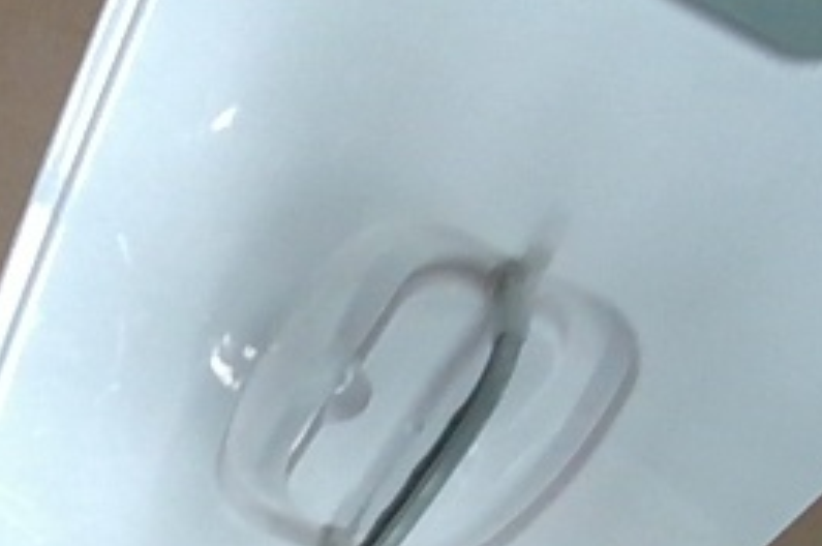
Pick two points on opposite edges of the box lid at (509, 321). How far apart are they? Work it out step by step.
Physical size ≈ 23.3 cm
Edges: (81, 69), (810, 499)
Size in pixels = √((810 − 81)² + (499 − 69)²) = 846 px
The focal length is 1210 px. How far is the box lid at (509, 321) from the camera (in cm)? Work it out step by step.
Distance from the camera = focal length × physical size / size in pixels = 1210 × 23.3 / 846 = 33.3 cm
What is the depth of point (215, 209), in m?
0.303
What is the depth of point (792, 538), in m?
0.574
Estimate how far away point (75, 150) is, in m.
0.298
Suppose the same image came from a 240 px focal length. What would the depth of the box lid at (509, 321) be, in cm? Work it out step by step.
Distance from the camera = focal length × physical size / size in pixels = 240 × 23.3 / 846 = 6.6 cm
